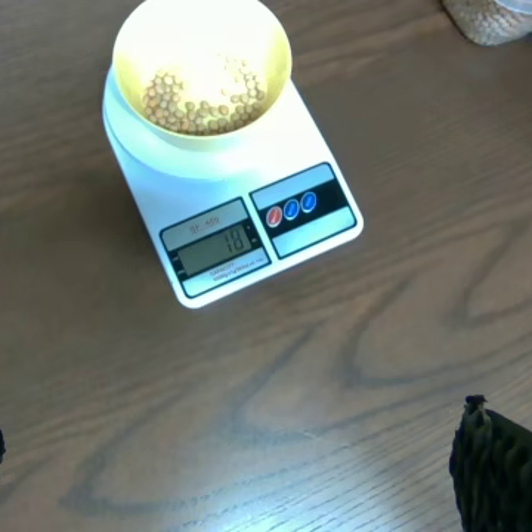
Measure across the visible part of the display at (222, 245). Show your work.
Physical size: about 5.2 cm
Opposite edges: (181, 264), (246, 235)
Apparent size = sqrt((246 - 181)^2 + (264 - 235)^2) = 71 px
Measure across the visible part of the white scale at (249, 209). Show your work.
Physical size: about 14.9 cm
Opposite edges: (134, 197), (312, 120)
Apparent size = sqrt((312 - 134)^2 + (197 - 120)^2) = 194 px
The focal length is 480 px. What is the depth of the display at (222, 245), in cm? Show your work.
Distance = focal length * physical size / apparent size = 480 * 5.2 / 71 = 35.2 cm
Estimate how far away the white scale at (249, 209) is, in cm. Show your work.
Distance = focal length * physical size / apparent size = 480 * 14.9 / 194 = 36.9 cm
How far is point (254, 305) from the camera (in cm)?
36.1
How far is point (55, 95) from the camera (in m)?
0.402
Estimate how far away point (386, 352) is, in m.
0.354
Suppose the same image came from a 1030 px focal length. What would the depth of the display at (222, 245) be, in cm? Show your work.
Distance = focal length * physical size / apparent size = 1030 * 5.2 / 71 = 75.4 cm
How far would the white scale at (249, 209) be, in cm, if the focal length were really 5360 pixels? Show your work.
Distance = focal length * physical size / apparent size = 5360 * 14.9 / 194 = 411.7 cm
